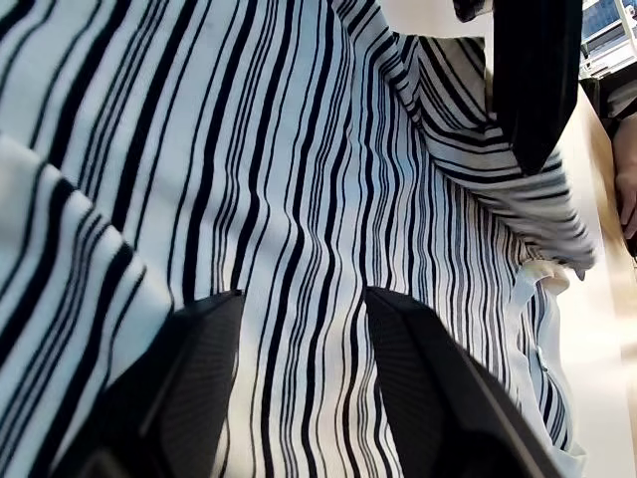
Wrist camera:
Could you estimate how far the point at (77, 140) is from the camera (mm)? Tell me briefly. Looks like 86mm.
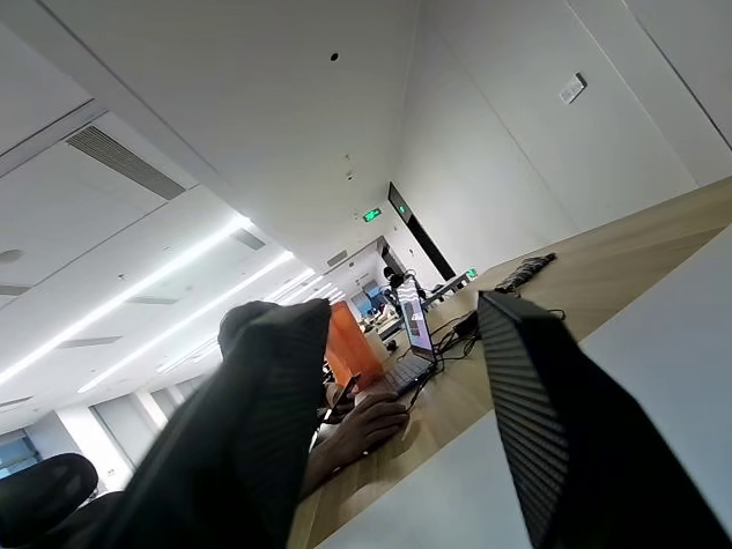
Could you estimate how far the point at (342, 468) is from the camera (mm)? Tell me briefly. Looks like 596mm.
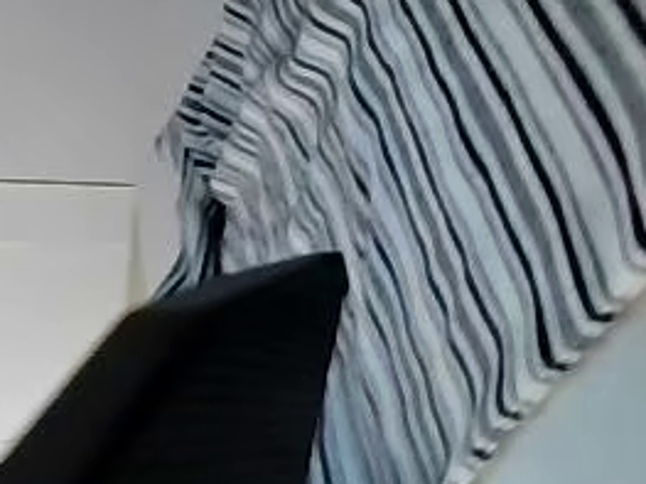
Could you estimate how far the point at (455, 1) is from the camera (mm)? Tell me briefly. Looks like 176mm.
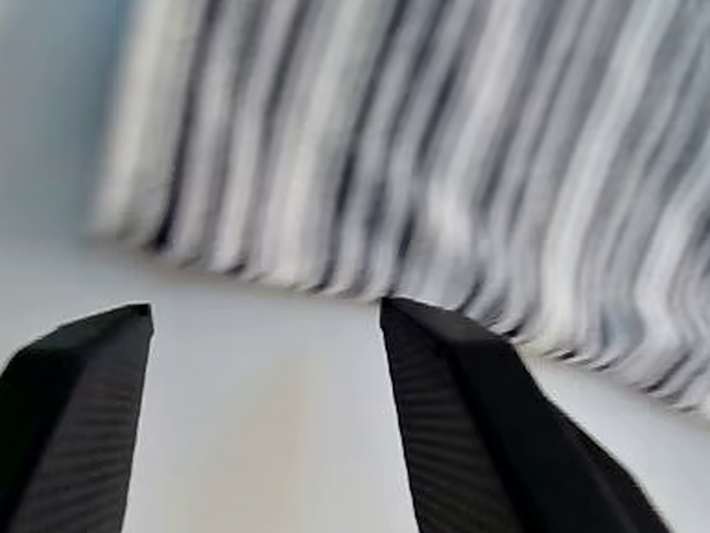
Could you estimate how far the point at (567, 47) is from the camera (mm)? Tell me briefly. Looks like 144mm.
